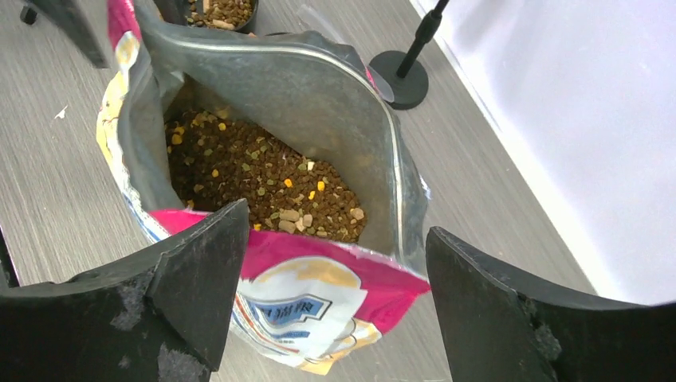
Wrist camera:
fingertip distance (the bag seen at (327, 294)) ... 2.2 in
